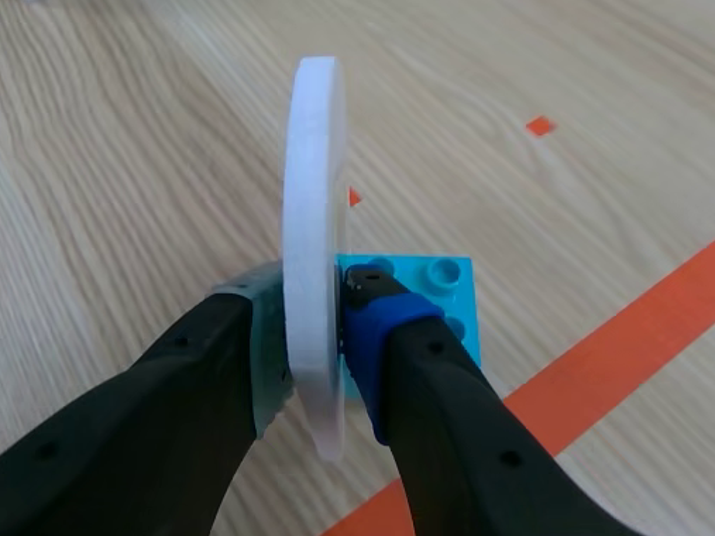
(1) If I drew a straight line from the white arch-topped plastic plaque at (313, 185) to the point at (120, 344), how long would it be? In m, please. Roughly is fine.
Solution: 0.11 m
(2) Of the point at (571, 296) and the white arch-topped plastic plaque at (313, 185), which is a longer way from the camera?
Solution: The point at (571, 296)
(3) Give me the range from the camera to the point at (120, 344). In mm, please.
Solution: 166 mm
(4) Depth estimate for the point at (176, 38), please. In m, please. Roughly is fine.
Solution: 0.25 m
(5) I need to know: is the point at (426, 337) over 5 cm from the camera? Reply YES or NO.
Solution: YES
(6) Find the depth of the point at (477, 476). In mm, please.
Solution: 62 mm
